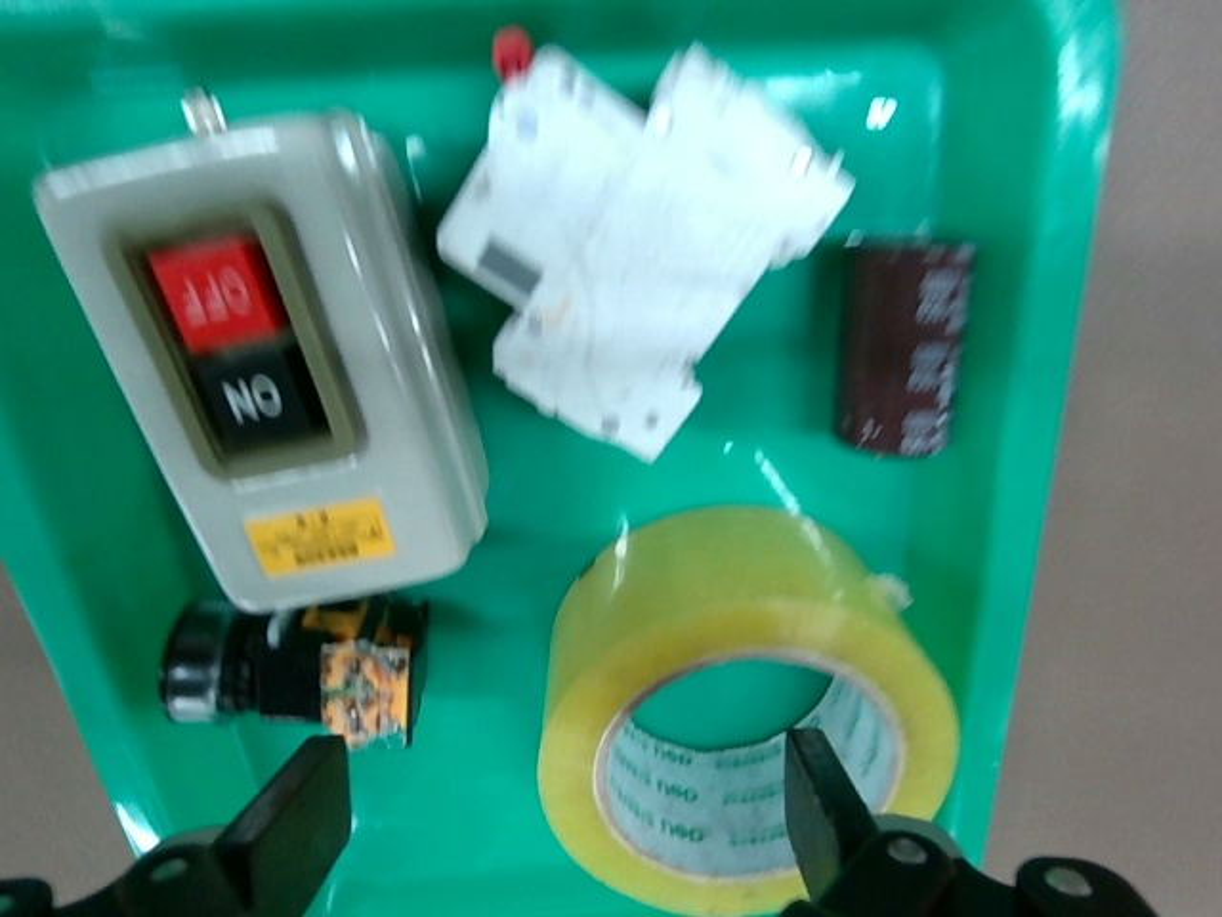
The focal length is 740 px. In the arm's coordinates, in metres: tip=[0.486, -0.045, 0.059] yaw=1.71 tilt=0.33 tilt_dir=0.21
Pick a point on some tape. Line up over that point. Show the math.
Tape: pixel (749, 709)
Spot straight below the gripper: (572, 692)
Error right in the picture ≈ 0.056 m
Error up in the picture ≈ -0.050 m
Picture right, in the arm's axes = (cos(yaw), sin(yaw)) = (cos(1.71), sin(1.71)) = (-0.139, 0.990)
Picture up, in the arm's axes = (-sin(yaw), cos(yaw)) = (-0.990, -0.139)
Move = error right * picture right + error up * picture up = 0.056 * (-0.139, 0.990) + (-0.050) * (-0.990, -0.139) = (0.042, 0.062) m
Target = tip + move = (0.486, -0.045) + (0.042, 0.062) = (0.528, 0.017) m
Distance to move = sqrt(0.042^2 + 0.062^2) = 0.075 m
Lined up before the move (within 0.02 m)? 0.075 >= 0.02, so no
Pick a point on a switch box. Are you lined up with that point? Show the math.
Switch box: pixel (258, 407)
Spot straight below the gripper: (572, 692)
Error right in the picture ≈ -0.058 m
Error up in the picture ≈ 0.076 m
Picture right, in the arm's axes = (cos(yaw), sin(yaw)) = (cos(1.71), sin(1.71)) = (-0.139, 0.990)
Picture up, in the arm's axes = (-sin(yaw), cos(yaw)) = (-0.990, -0.139)
Move = error right * picture right + error up * picture up = -0.058 * (-0.139, 0.990) + 0.076 * (-0.990, -0.139) = (-0.067, -0.068) m
Target = tip + move = (0.486, -0.045) + (-0.067, -0.068) = (0.419, -0.113) m
Distance to move = sqrt((-0.067)^2 + (-0.068)^2) = 0.095 m
Lined up (within 0.02 m)? 0.095 >= 0.02, so no
